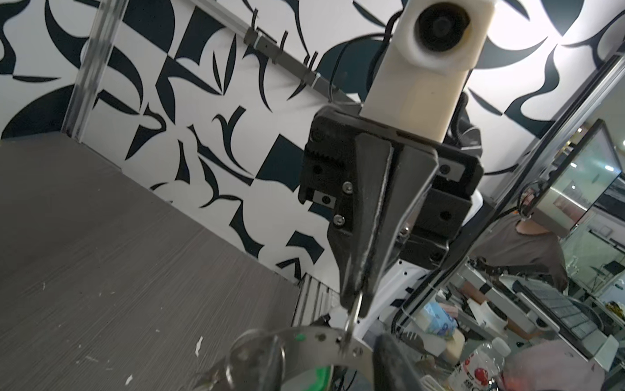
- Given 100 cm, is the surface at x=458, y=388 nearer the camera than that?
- yes
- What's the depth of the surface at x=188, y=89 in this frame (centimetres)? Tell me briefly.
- The camera sees the surface at x=188, y=89 at a depth of 76.0 cm.
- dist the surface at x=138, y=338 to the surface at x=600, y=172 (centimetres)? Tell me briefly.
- Straight-line distance, the surface at x=138, y=338 to the surface at x=600, y=172: 94.9 cm.
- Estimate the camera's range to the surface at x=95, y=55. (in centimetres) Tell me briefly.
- In camera coordinates, the surface at x=95, y=55 has a depth of 74.4 cm.
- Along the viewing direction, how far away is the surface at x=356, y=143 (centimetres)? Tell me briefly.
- The range from the camera to the surface at x=356, y=143 is 15.0 cm.
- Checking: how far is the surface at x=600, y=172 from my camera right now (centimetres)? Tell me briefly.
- The surface at x=600, y=172 sits 61.9 cm from the camera.
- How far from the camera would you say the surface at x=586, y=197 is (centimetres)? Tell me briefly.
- The z-distance from the camera to the surface at x=586, y=197 is 66.7 cm.
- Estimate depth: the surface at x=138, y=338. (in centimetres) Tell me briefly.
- The camera is separated from the surface at x=138, y=338 by 49.1 cm.
